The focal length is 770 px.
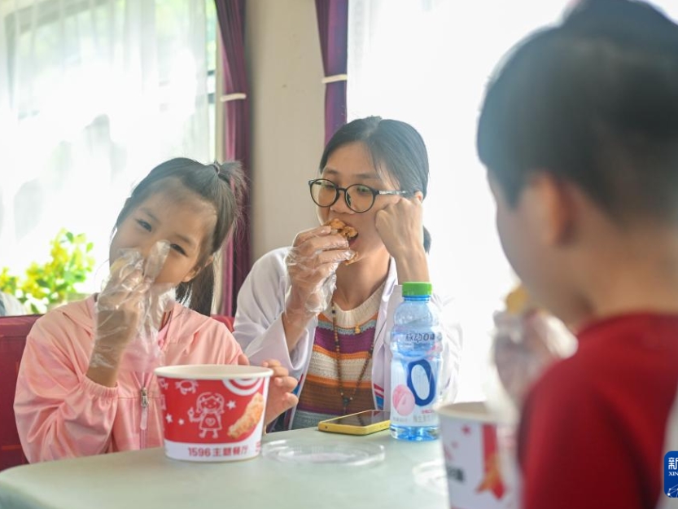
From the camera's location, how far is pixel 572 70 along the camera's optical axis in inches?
18.1

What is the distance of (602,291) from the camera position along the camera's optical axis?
1.54 feet

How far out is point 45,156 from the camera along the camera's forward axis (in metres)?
4.88

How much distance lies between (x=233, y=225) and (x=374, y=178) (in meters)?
0.35

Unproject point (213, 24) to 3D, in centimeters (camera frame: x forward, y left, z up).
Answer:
(378, 62, 113)

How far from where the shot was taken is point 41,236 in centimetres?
488

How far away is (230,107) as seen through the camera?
140 inches

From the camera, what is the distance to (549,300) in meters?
0.49

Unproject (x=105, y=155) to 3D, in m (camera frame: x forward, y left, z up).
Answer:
(4.40, 1.34, 0.57)

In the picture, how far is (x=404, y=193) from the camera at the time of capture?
179 cm

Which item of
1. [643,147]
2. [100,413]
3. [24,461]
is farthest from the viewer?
[24,461]

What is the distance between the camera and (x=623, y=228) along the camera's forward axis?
46 cm

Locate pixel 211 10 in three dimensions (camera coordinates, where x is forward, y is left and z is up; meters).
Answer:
(3.77, 0.63, 1.20)

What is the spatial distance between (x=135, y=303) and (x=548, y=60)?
82 cm

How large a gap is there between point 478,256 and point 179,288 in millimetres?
1192

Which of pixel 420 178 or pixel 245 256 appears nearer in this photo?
pixel 420 178

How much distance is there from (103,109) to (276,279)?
9.84ft

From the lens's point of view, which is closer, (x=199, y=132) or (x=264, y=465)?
(x=264, y=465)

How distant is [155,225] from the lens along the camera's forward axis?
1360mm

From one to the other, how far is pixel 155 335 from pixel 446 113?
1632 mm

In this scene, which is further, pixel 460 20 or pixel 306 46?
pixel 306 46

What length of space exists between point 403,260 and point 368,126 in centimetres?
35

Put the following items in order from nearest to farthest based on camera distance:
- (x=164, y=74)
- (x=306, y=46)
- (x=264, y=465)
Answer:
(x=264, y=465), (x=306, y=46), (x=164, y=74)
